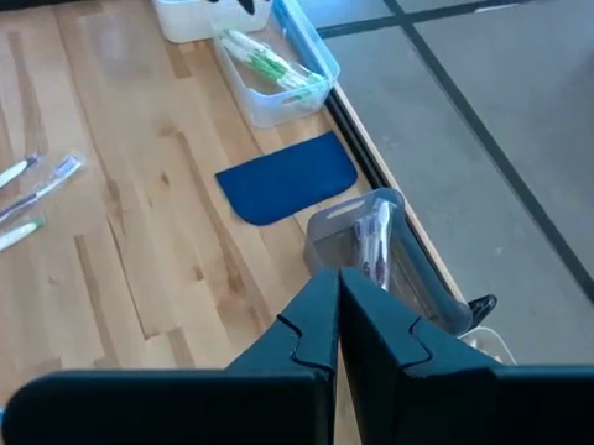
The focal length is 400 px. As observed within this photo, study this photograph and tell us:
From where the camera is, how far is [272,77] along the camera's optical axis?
2.056 ft

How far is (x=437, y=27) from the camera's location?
80.96 inches

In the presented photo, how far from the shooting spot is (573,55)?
214.6cm

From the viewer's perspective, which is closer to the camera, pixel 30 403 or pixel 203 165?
pixel 30 403

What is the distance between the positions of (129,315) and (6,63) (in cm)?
42.7

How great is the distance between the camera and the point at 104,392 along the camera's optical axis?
0.114ft

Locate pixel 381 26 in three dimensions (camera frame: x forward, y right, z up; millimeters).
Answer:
(1993, 424, 981)

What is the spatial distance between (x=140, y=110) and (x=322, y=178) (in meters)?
0.28

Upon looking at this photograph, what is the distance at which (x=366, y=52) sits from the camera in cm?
189.8

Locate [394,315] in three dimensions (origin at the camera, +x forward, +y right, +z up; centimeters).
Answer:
(7.6, 1.8, -1.8)

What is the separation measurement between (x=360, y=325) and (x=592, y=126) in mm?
2407

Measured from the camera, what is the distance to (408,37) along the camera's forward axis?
6.528 ft

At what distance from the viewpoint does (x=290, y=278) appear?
52.9 cm

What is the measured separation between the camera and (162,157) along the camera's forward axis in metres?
0.57

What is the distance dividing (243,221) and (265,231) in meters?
0.03

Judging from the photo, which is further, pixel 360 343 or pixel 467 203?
pixel 467 203

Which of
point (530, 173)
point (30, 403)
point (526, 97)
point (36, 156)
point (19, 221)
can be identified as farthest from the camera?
point (526, 97)

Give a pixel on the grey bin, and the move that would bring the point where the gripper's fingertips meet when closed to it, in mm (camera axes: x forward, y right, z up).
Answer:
[376, 252], offset (401, 88, -21)
